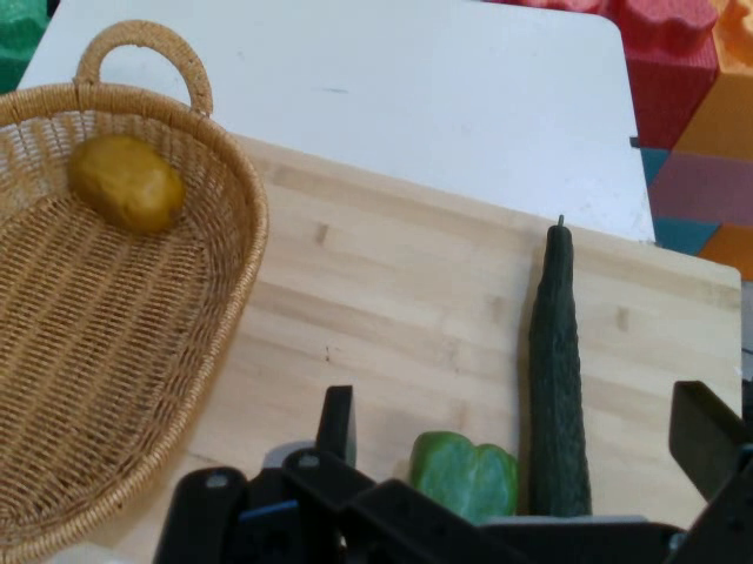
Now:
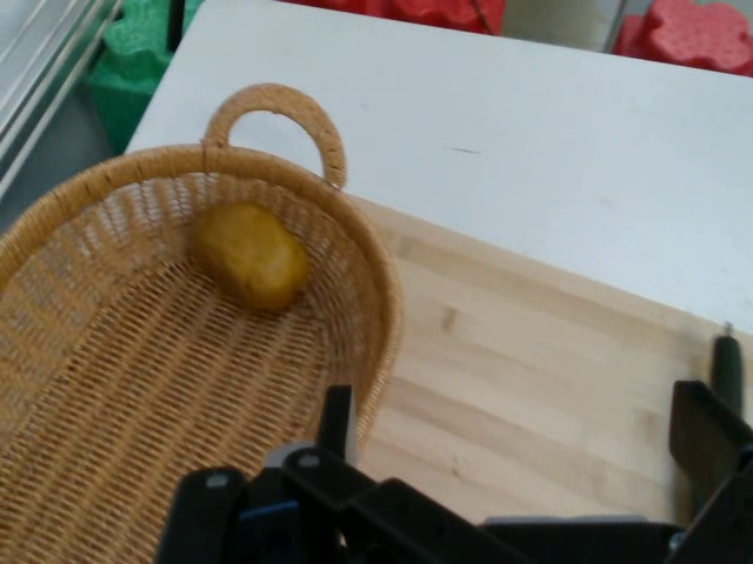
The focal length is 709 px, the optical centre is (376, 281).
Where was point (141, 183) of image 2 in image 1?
[19, 124]
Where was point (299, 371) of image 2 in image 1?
[181, 285]
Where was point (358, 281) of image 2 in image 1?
[232, 201]
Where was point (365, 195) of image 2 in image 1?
[242, 132]
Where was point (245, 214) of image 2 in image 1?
[119, 144]
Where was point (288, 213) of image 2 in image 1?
[164, 145]
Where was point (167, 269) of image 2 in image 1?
[51, 205]
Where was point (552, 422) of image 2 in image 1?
[414, 312]
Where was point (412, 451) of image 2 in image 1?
[289, 346]
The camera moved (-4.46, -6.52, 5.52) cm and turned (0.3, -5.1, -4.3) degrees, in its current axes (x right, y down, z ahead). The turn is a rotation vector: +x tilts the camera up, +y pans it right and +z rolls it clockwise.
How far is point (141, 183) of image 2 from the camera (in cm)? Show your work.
Same point in image 1: (19, 124)
Lens distortion: small
Corrected for the turn = (19, 124) rotated by (-0.3, 5.1, 4.3) degrees = (107, 111)
Disparity in y = 111 − 183 = -72 px
Pixels from centre = 111 − 281 = -170 px
Depth = (focal length × move down − pixels from centre × move ahead) ÷ disparity = (709 × (-6.52) − (-170) × 5.52) ÷ (-72) = (-4622.68 − (-938.4)) ÷ (-72) = -3684.28 ÷ (-72) = 51.2 cm
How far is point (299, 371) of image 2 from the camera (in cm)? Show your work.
Same point in image 1: (181, 285)
Lens distortion: small
Corrected for the turn = (181, 285) rotated by (-0.3, 5.1, 4.3) degrees = (247, 277)
Disparity in y = 277 − 371 = -94 px
Pixels from centre = 277 − 281 = -4 px
Depth = (focal length × move down − pixels from centre × move ahead) ÷ disparity = (709 × (-6.52) − (-4) × 5.52) ÷ (-94) = (-4622.68 − (-22.08)) ÷ (-94) = -4600.6 ÷ (-94) = 48.9 cm
